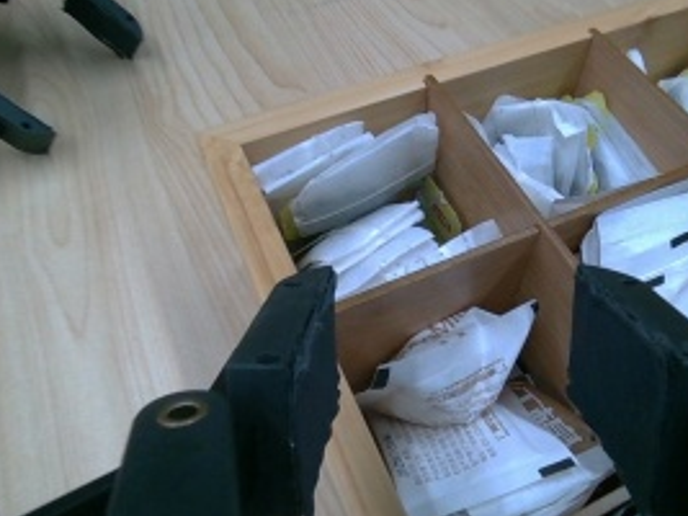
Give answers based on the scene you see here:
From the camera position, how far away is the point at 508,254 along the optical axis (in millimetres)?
157

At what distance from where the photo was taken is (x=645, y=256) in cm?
15.9

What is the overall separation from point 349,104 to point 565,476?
131 millimetres

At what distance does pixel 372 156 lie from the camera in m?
0.182

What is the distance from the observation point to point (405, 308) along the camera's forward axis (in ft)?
0.517

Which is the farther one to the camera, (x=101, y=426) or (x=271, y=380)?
(x=101, y=426)

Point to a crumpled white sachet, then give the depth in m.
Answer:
[441, 385], 0.154 m

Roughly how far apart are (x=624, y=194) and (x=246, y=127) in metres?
0.120

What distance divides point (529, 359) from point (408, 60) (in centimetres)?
20.1

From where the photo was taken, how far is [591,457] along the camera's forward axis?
0.473ft

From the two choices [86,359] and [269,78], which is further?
[269,78]

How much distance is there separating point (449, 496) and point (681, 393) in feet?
0.298

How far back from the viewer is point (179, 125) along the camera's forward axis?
0.979ft

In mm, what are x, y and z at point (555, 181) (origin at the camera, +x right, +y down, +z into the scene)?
(76, -28, 196)

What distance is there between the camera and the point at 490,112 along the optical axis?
0.208m

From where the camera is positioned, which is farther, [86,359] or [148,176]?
[148,176]

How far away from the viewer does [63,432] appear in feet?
0.697

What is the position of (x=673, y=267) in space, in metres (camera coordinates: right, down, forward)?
(0.099, 0.003, 0.159)
